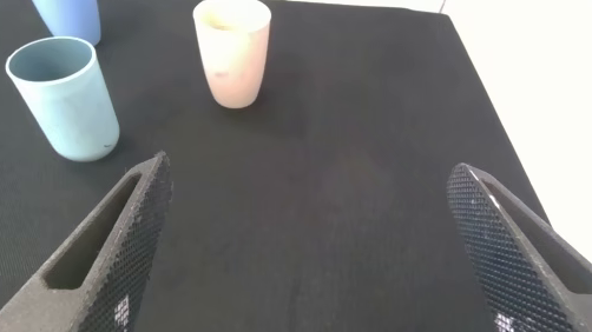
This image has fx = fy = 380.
point-to-point distance the cream-beige cup at (231, 51)–the teal cup at (64, 98) ... 16.0 cm.
shallower of the teal cup at (64, 98) and the cream-beige cup at (231, 51) ... The teal cup.
the teal cup at (64, 98) breadth ... 7.1 cm.
the blue cup at (63, 2) camera distance ... 45.1 cm.
